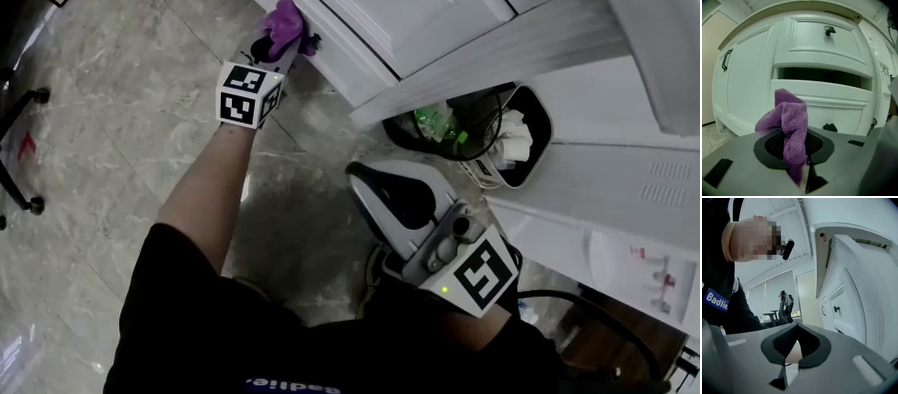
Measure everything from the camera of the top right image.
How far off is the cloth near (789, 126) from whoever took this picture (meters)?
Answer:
About 0.076 m from the camera.
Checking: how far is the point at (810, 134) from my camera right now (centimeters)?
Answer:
Roughly 7.1 cm.
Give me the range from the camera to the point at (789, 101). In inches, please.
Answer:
About 4.1 in.
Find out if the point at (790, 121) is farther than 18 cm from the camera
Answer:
No.
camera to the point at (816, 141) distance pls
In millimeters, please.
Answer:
Close to 64 mm.
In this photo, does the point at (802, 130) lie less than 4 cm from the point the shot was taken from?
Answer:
No.
